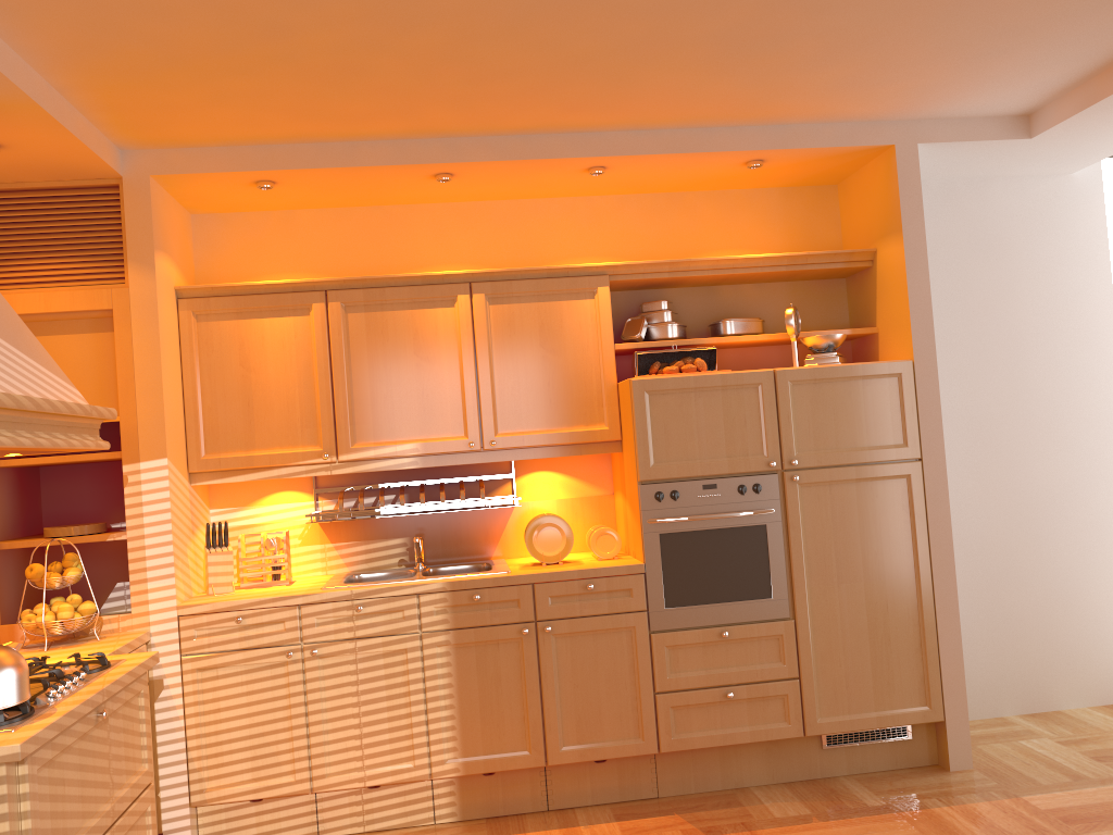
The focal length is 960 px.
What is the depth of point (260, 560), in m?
4.035
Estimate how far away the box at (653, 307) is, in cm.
436.8
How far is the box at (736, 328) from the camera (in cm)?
439.9
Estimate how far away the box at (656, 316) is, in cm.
436.7
